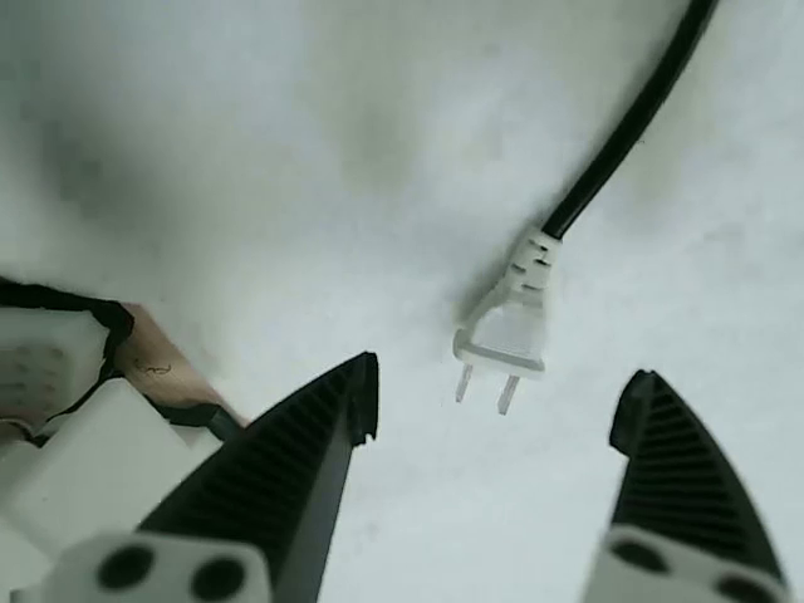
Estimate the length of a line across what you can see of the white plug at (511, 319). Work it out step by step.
True size ≈ 2.0 cm
Edge pixels: (471, 314), (544, 324)
Size in the image = √((544 - 471)² + (324 - 314)²) = 74 px
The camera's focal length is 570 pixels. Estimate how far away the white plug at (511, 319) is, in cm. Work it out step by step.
Distance from the camera = focal length × true size / size in the image = 570 × 2.0 / 74 = 15.4 cm
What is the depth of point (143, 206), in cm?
16.1
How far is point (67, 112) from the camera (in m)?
0.149
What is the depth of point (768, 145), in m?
0.123
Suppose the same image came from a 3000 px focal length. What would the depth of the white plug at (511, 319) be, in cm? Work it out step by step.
Distance from the camera = focal length × true size / size in the image = 3000 × 2.0 / 74 = 81.1 cm
